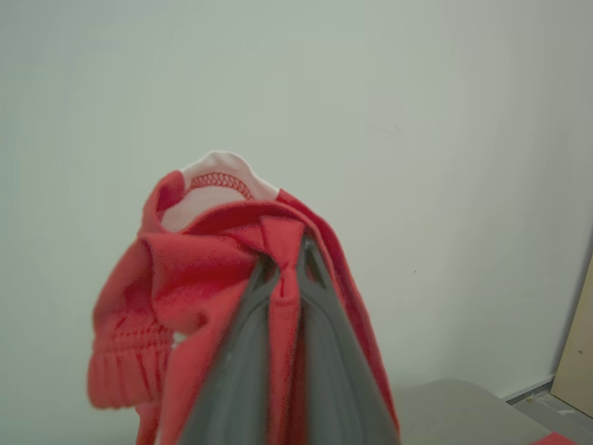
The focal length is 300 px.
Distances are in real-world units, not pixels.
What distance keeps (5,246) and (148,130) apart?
24.4 cm

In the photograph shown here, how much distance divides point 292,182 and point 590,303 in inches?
47.31

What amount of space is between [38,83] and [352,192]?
1.648 ft

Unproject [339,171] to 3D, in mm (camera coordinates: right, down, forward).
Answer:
(81, -95, 560)

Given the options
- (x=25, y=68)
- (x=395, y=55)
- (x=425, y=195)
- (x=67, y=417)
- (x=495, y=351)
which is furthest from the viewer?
(x=495, y=351)

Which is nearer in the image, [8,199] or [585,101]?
[8,199]

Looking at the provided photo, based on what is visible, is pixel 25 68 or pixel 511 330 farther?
pixel 511 330

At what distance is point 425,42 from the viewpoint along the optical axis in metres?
0.599

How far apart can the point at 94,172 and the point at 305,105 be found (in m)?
0.342

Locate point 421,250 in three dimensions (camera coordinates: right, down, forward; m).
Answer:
(0.286, 0.064, 0.679)

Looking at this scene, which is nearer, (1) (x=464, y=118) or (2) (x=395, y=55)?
(2) (x=395, y=55)

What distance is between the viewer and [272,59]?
0.477 meters

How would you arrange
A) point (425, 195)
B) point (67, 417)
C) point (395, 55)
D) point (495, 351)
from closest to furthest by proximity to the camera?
point (67, 417) < point (395, 55) < point (425, 195) < point (495, 351)

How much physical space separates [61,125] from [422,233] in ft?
2.228

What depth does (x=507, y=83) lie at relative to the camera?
0.716m

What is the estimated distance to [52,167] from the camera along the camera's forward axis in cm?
37.3

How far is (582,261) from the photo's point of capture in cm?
101.8

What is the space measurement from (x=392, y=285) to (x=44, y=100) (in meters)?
0.680

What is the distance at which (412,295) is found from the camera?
68.8 cm

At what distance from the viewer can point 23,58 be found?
1.131 feet

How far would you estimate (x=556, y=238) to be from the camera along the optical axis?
0.917 meters

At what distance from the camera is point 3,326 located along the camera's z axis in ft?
1.207

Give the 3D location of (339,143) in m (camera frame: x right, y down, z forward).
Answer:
(0.079, -0.145, 0.551)
